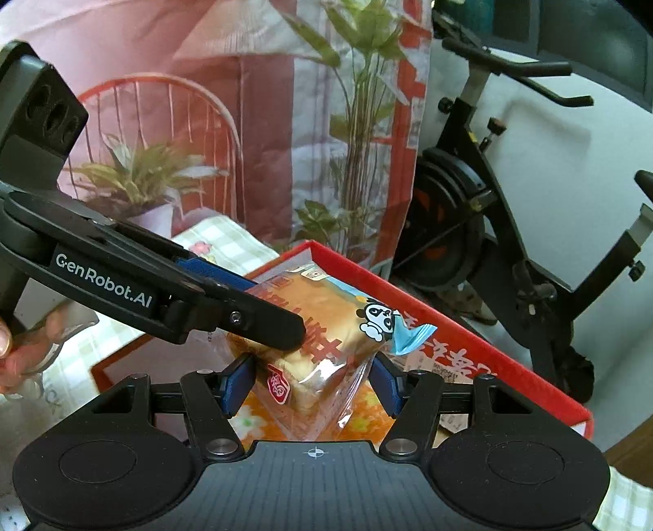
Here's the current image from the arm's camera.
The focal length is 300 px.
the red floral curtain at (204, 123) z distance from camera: 45.4 centimetres.
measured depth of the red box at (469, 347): 21.0 centimetres.
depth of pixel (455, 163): 77.0 centimetres.
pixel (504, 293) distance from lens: 81.5 centimetres.
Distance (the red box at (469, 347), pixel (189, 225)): 53.1 centimetres.
